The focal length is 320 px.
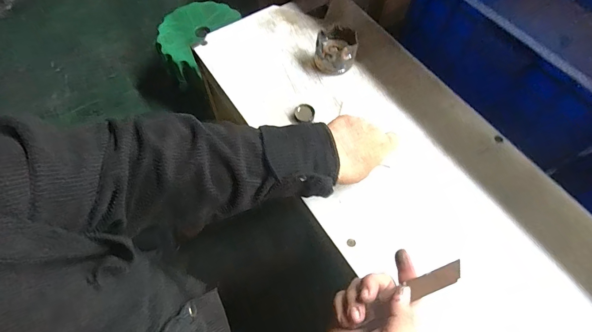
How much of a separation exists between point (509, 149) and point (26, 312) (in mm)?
548

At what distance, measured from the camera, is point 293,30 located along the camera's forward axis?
0.572 meters

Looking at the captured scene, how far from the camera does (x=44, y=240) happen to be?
21.4 centimetres

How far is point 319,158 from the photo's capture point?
33.7 cm

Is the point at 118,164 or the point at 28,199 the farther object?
the point at 118,164

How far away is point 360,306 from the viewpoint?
0.290 metres

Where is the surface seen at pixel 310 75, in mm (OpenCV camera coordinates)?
(24, -148, 523)

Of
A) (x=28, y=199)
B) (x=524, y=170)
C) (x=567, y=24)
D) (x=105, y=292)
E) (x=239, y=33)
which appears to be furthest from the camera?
(x=567, y=24)

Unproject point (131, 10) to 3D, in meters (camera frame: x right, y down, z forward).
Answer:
(-0.743, -0.703, 1.449)

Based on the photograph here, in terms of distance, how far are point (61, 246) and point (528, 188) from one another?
542 mm

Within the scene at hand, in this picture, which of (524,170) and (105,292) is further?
(524,170)

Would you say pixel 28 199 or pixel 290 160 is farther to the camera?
pixel 290 160

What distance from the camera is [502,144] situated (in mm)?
465

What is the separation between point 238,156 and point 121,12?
150.3 centimetres

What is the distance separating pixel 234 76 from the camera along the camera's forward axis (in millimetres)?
522

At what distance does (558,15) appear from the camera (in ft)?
2.628

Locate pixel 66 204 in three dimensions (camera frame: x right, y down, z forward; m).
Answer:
(-0.169, 0.028, 0.235)

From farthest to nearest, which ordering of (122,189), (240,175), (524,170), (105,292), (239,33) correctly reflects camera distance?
(239,33) > (524,170) > (240,175) > (122,189) > (105,292)

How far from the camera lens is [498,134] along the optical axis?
0.472 m

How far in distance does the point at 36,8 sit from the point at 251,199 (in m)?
1.679

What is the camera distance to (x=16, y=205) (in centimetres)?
20.4

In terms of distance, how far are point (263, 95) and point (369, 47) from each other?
21.1 cm

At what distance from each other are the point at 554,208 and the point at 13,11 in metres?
2.008
